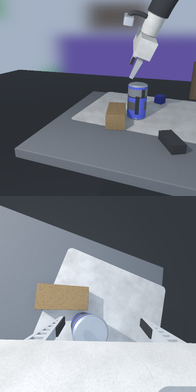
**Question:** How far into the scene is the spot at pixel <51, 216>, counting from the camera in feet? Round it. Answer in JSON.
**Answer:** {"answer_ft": 4}

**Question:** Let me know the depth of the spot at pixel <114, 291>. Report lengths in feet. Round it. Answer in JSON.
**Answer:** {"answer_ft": 1}

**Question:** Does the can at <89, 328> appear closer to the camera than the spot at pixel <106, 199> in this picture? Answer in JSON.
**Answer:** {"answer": true}

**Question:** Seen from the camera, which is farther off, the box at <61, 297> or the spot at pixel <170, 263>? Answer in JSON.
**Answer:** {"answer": "spot at pixel <170, 263>"}

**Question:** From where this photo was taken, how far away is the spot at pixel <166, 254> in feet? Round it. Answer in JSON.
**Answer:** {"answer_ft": 5}

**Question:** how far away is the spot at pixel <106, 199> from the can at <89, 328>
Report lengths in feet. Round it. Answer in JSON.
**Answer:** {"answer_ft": 6}

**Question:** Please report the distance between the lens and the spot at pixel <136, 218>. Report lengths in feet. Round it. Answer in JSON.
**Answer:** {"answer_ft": 5}

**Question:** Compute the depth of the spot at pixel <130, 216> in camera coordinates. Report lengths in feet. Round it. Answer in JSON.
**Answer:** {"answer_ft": 5}

